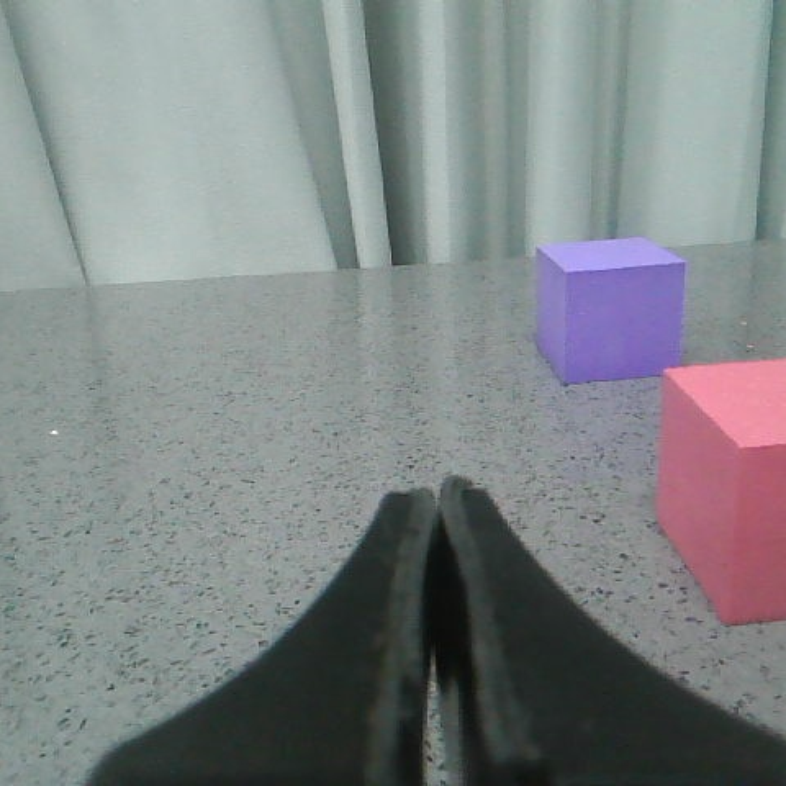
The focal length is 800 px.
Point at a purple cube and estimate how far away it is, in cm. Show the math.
Pixel: (608, 293)
Endpoints: (537, 310), (682, 310)
Apparent size = 682 - 537 = 145 px
Physical size ~ 7.8 cm
Depth = focal length * physical size / apparent size = 800 * 7.8 / 145 = 43.0 cm
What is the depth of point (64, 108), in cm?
59.9
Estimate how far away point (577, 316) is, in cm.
39.7
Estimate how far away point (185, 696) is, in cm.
22.1
